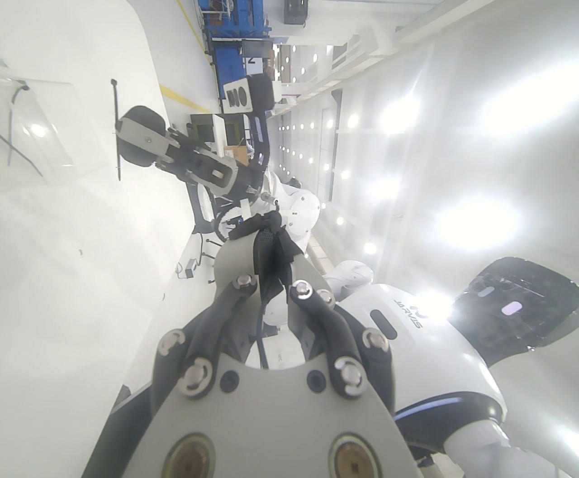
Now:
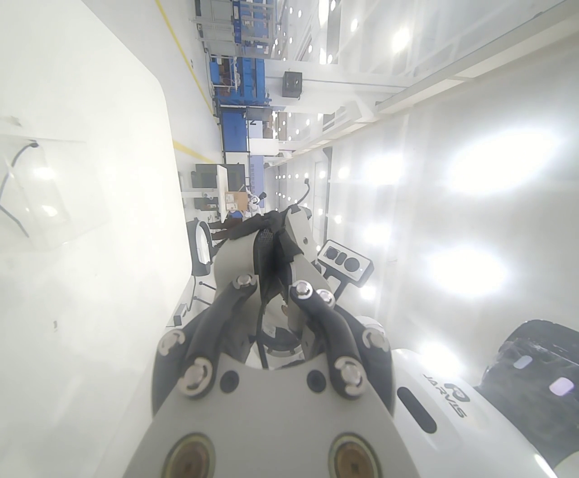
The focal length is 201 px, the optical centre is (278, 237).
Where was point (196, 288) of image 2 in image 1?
[203, 245]
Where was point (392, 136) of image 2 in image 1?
[412, 73]
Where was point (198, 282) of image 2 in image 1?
[205, 240]
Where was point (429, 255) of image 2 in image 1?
[436, 209]
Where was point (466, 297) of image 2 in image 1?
[466, 250]
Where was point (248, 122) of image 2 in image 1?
[245, 60]
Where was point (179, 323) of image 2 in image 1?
[191, 275]
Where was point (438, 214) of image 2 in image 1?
[451, 165]
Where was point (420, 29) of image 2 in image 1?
out of view
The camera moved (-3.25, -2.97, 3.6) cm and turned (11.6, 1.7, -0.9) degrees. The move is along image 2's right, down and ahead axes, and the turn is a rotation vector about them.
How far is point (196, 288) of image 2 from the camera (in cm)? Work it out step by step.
In image 1: (203, 245)
Lens distortion: small
Corrected for the turn = (203, 245) rotated by (-11.6, -1.7, 0.9) degrees = (193, 286)
Shift in x = 193 − 196 = -3 px, too small to triangulate
Depth ≈ 313.9 cm
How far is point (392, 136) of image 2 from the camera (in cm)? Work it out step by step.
In image 1: (412, 73)
Lens distortion: small
Corrected for the turn = (412, 73) rotated by (-11.6, -1.7, 0.9) degrees = (390, 136)
Shift in x = 390 − 392 = -2 px, too small to triangulate
Depth ≈ 444.3 cm
